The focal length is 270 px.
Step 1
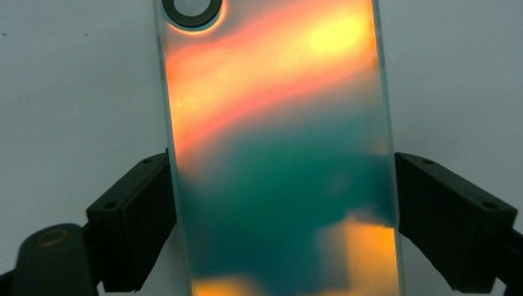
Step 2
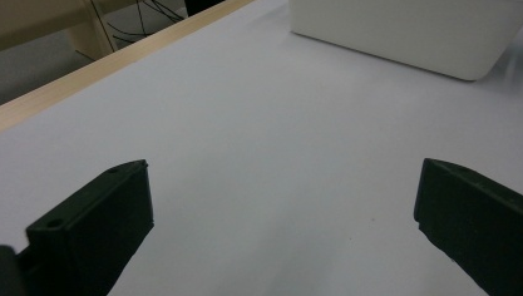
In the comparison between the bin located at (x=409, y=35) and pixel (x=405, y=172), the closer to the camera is pixel (x=405, y=172).
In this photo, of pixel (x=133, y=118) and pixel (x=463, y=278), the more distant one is pixel (x=133, y=118).
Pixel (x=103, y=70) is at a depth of 15.7 in.
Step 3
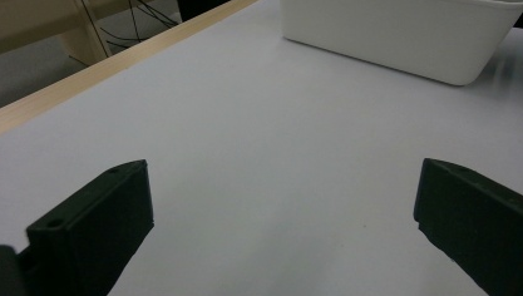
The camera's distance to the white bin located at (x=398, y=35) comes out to 12.7 in.
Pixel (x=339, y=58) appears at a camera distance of 15.2 in.
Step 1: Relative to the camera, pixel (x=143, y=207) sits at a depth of 2.7 in.
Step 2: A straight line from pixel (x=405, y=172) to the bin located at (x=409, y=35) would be 7.3 in long.
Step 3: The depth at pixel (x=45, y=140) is 10.9 in.
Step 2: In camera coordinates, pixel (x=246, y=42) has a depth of 16.3 in.
